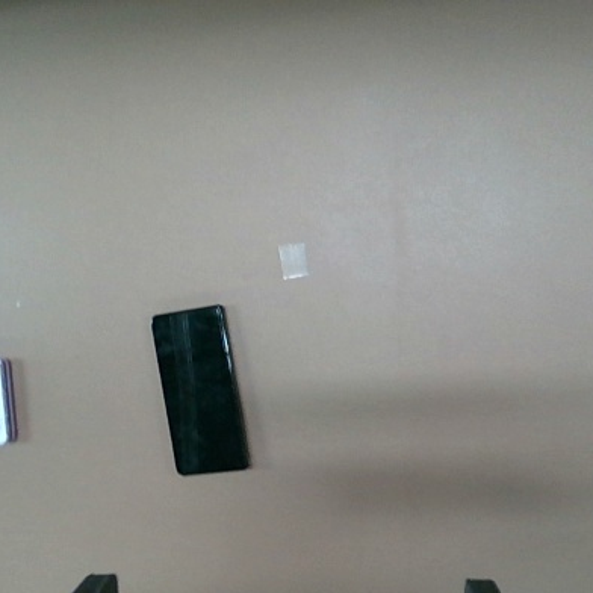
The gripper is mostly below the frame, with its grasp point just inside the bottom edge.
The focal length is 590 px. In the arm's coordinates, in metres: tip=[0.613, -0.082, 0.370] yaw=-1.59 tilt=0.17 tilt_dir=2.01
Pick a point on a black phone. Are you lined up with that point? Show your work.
Black phone: pixel (192, 341)
Going straight down, the gripper lands at: (380, 371)
Error right in the picture ~ -0.174 m
Error up in the picture ~ 0.029 m
Picture right, in the arm's axes = (cos(yaw), sin(yaw)) = (cos(-1.59), sin(-1.59)) = (-0.019, -1.000)
Picture up, in the arm's axes = (-sin(yaw), cos(yaw)) = (1.000, -0.019)
Move = error right * picture right + error up * picture up = -0.174 * (-0.019, -1.000) + 0.029 * (1.000, -0.019) = (0.032, 0.173) m
New position = tip + move = (0.613, -0.082) + (0.032, 0.173) = (0.645, 0.091) m
Length of the move = sqrt(0.032**2 + 0.173**2) = 0.176 m
Lined up (within 0.02 m)? 0.176 >= 0.02, so no
